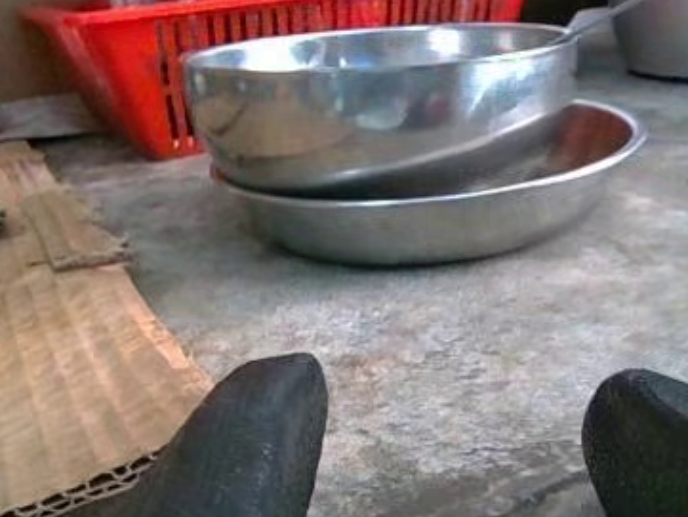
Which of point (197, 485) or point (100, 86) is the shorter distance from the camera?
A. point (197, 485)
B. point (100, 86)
A
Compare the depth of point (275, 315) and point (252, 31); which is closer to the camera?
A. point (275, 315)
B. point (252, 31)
A
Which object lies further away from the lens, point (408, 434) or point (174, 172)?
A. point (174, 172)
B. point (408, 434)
A
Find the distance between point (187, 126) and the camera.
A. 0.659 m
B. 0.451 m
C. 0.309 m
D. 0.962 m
B
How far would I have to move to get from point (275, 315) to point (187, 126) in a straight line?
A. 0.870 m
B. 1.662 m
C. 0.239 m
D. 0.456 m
C
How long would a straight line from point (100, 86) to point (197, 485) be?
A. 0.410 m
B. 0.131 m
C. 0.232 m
A
